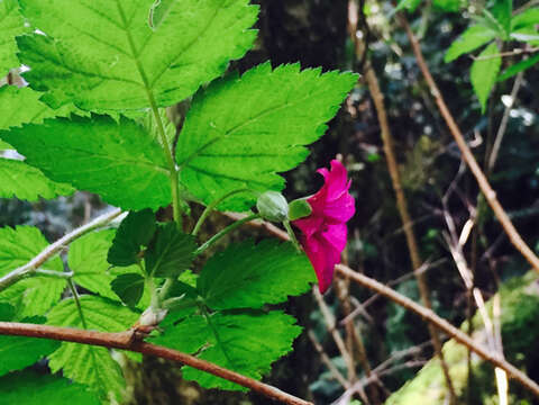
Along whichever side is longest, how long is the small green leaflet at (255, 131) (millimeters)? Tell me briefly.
Best guess, 51 millimeters.
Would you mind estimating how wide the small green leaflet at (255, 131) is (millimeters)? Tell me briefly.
Something like 31 millimeters.
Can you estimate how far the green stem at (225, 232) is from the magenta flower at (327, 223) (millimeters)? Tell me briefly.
The distance is about 30 millimeters.
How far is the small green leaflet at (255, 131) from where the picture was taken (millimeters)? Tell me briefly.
That's 180 millimeters.
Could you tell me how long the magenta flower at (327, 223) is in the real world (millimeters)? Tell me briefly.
My estimate is 35 millimeters.
